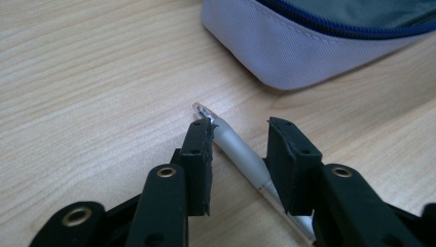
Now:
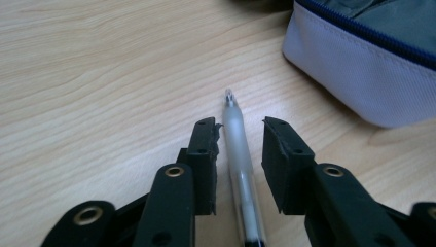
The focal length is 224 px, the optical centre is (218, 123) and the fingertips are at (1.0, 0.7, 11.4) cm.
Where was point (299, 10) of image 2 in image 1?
out of view
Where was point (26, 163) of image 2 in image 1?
out of view
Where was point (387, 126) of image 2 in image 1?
[282, 88]
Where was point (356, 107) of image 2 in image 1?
[255, 70]
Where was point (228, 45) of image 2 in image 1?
[147, 11]
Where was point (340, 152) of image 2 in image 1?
[242, 116]
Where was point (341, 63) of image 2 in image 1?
[237, 24]
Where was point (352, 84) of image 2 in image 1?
[247, 46]
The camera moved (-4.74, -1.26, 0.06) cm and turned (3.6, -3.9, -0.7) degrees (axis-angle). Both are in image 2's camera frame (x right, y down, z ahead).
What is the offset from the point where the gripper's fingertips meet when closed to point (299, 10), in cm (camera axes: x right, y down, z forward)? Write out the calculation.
Match in image 1: out of view, so can't triangulate
Depth by eye ≈ 13.9 cm
Right of the camera = (x - centre x) × depth / focal length = (299 - 218) × 13.9 / 224 = 5.0 cm
Down from the camera = (y - centre y) × depth / focal length = (10 - 123) × 13.9 / 224 = -7.0 cm
Offset = (right, down, depth) - fingertips = (5.0, -7.0, 13.9) - (1.0, 0.7, 11.4) = (4.0, -7.7, 2.5) cm
If I closed now, would that point be between the fingertips? no
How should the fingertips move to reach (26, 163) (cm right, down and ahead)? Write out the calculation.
Match in image 1: out of view, so can't triangulate
Depth by eye ≈ 12.2 cm
Right of the camera = (x - centre x) × depth / focal length = (26 - 218) × 12.2 / 224 = -10.5 cm
Down from the camera = (y - centre y) × depth / focal length = (163 - 123) × 12.2 / 224 = 2.2 cm
Offset = (right, down, depth) - fingertips = (-10.5, 2.2, 12.2) - (1.0, 0.7, 11.4) = (-11.5, 1.5, 0.8) cm
If I closed now, would that point be between the fingertips? no
